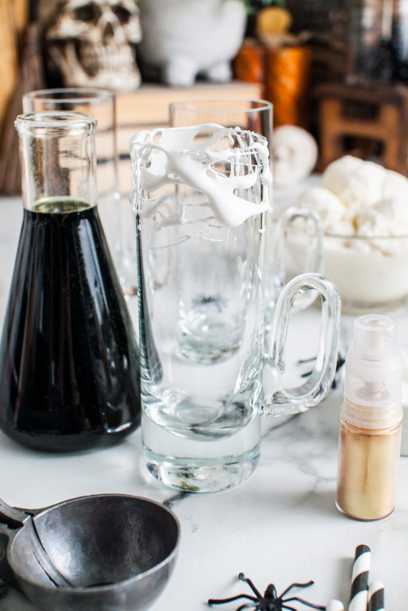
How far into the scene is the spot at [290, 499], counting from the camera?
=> Around 51.9 cm.
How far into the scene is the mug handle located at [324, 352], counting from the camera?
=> Around 51.7 cm.
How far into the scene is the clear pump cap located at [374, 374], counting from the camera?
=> Around 48.1 cm.
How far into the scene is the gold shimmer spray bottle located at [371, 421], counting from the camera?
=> Around 48.5 cm.
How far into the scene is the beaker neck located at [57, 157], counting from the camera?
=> Around 51.4 cm.
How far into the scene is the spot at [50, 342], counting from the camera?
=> Around 52.0 cm.
